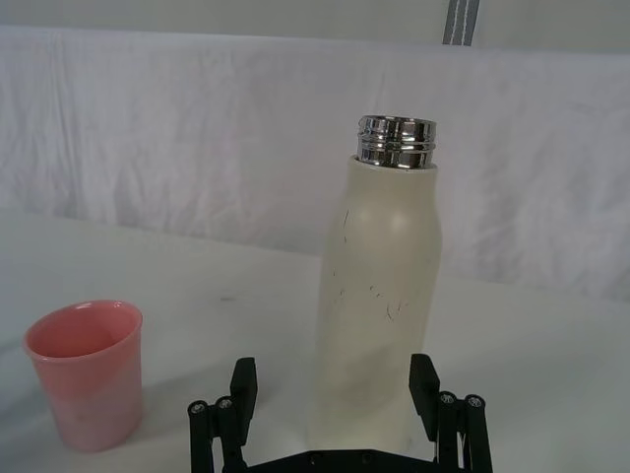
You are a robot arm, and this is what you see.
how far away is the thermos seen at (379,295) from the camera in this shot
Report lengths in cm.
19.9 cm
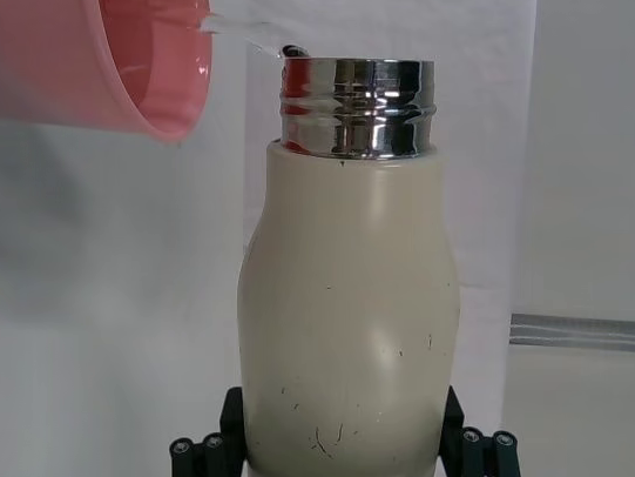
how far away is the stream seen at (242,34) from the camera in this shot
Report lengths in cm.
45.0 cm
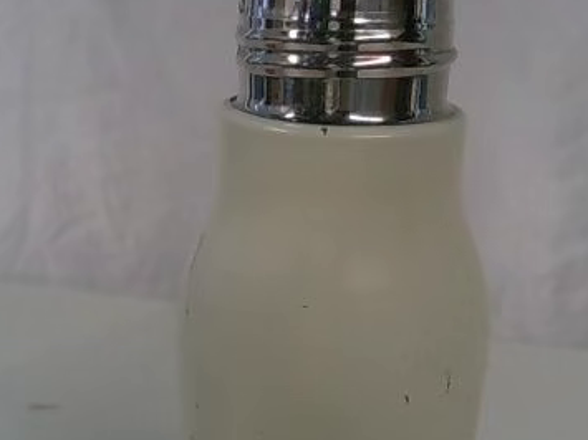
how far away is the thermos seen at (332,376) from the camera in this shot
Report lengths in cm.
11.8 cm
